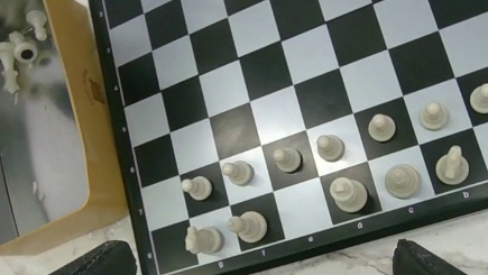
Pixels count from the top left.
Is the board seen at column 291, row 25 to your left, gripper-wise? no
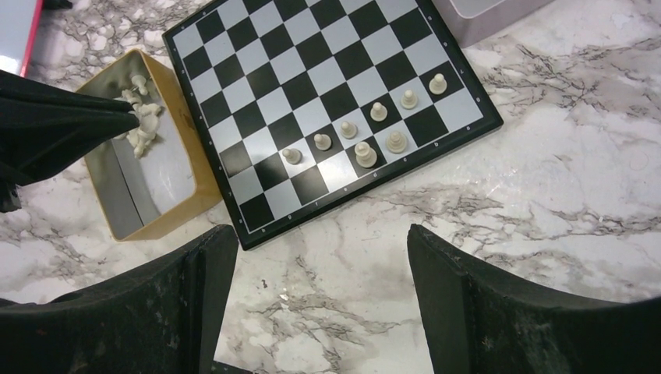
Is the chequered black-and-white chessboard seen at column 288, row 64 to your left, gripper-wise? yes
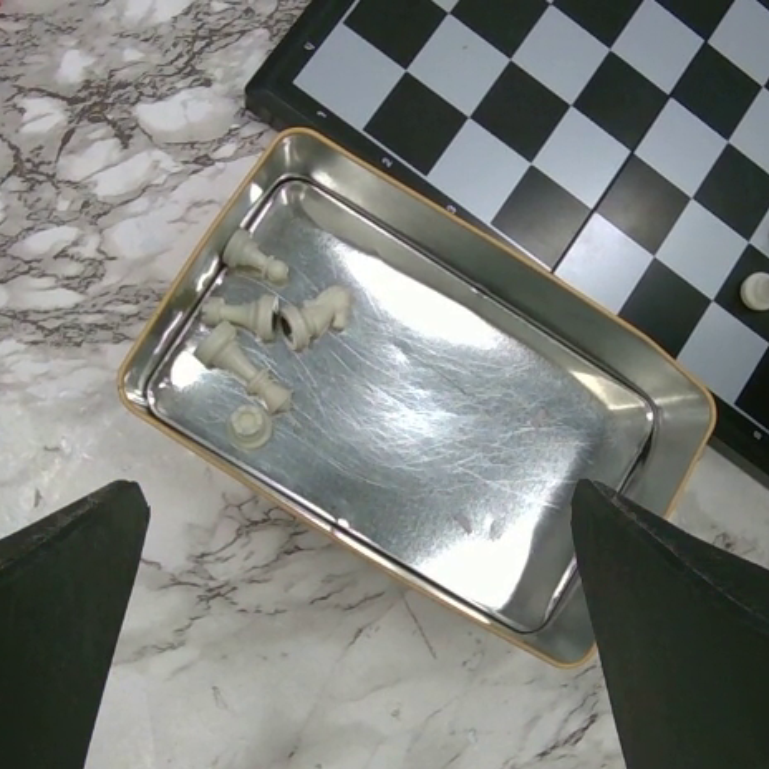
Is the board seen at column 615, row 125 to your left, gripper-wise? no
